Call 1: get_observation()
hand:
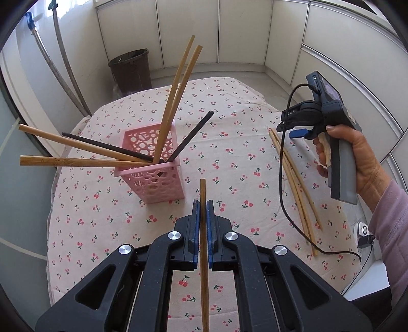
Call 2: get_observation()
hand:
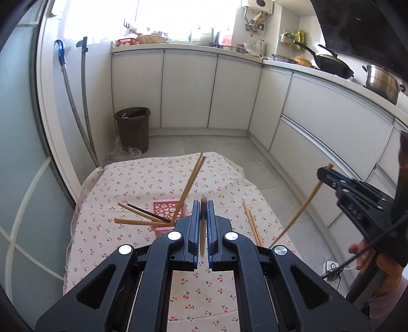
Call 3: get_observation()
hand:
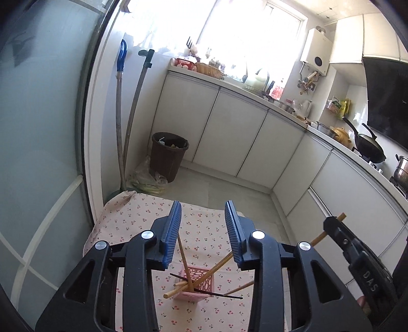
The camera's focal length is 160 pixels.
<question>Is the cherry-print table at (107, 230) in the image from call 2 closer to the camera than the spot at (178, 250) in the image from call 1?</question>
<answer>No.</answer>
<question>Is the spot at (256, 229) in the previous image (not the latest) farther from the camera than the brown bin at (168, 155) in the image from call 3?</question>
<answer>No.</answer>
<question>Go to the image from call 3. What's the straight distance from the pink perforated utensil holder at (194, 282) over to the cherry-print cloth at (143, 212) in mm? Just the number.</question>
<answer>308</answer>
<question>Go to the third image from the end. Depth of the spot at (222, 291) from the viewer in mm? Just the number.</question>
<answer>165</answer>
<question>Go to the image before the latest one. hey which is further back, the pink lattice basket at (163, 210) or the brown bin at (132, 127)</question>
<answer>brown bin</answer>
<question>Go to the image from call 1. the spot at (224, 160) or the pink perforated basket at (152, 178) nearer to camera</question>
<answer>pink perforated basket at (152, 178)</answer>
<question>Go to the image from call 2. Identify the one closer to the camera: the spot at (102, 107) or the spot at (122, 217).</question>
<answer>spot at (122, 217)</answer>
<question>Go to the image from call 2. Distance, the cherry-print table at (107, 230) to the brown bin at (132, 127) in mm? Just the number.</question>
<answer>737</answer>
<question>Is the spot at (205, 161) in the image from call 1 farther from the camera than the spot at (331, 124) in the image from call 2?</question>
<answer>No.</answer>
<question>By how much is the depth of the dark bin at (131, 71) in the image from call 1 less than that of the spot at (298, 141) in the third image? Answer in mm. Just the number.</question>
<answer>478</answer>
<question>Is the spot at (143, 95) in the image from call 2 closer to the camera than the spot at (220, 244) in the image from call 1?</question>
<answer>No.</answer>
